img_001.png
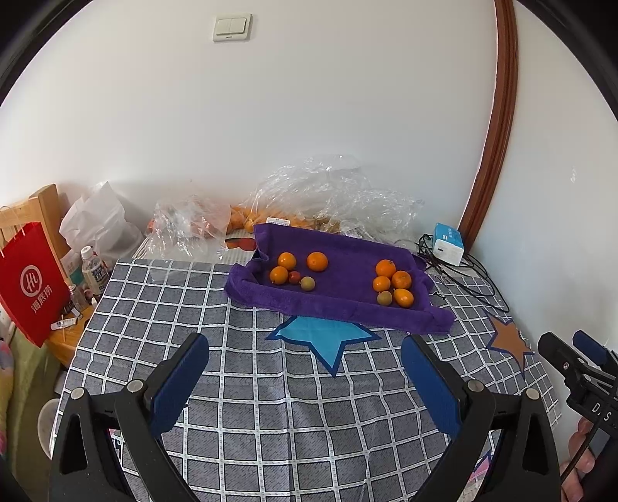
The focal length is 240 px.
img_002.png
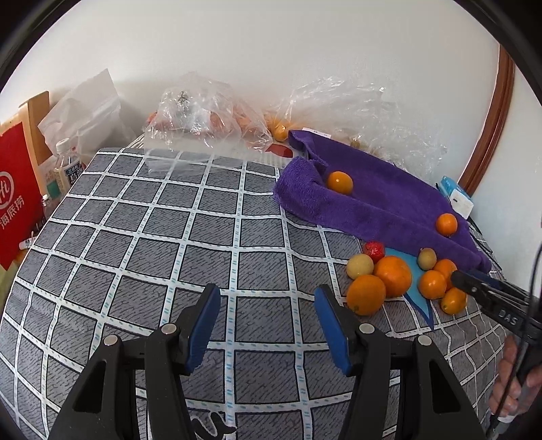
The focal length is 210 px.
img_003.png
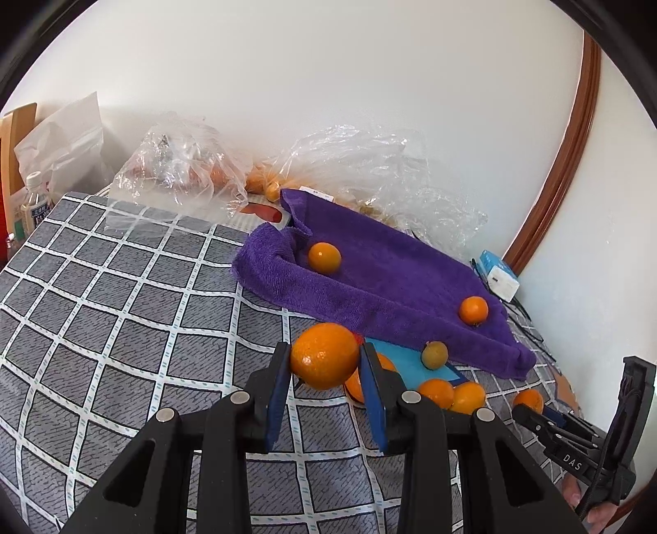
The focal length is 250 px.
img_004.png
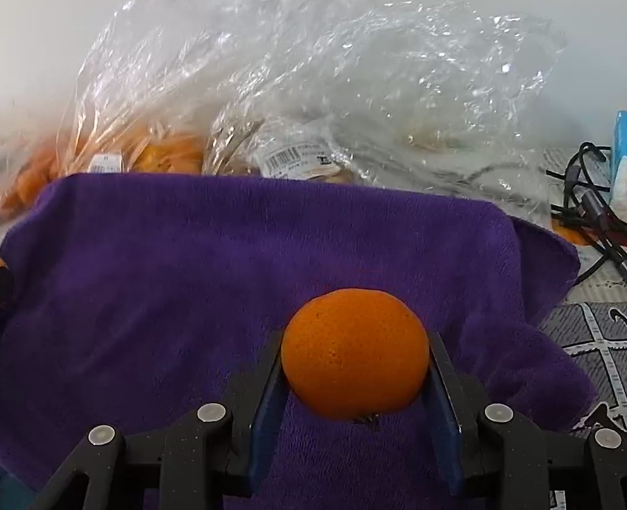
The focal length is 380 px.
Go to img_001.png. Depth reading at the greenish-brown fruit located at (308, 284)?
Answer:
The greenish-brown fruit located at (308, 284) sits about 408 millimeters away.
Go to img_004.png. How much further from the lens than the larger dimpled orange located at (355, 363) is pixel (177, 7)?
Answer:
It's 157 millimeters farther away.
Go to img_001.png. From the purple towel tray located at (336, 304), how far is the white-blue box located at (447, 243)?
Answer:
Around 407 millimeters.
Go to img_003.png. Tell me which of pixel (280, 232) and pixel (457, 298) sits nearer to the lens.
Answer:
That's pixel (280, 232).
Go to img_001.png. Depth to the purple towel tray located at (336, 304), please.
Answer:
Maybe 363 millimeters.
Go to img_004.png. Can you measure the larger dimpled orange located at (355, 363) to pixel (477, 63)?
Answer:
Estimated: 215 millimeters.
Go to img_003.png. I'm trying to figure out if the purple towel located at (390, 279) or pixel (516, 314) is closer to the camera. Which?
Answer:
The purple towel located at (390, 279), it seems.
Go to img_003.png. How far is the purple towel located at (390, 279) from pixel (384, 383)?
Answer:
About 245 millimeters, straight-line.
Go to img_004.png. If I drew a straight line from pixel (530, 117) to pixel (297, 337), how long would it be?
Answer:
Best guess: 264 millimeters.
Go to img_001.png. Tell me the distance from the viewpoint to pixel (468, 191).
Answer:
Roughly 634 millimeters.
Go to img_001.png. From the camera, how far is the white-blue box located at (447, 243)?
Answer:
Roughly 557 millimeters from the viewpoint.
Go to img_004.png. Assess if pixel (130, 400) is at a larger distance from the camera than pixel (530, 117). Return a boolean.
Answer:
false
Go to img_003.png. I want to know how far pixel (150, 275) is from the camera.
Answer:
Approximately 173 millimeters.
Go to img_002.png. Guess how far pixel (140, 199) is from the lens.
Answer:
Somewhere near 179 millimeters.
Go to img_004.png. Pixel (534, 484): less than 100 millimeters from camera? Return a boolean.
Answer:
true
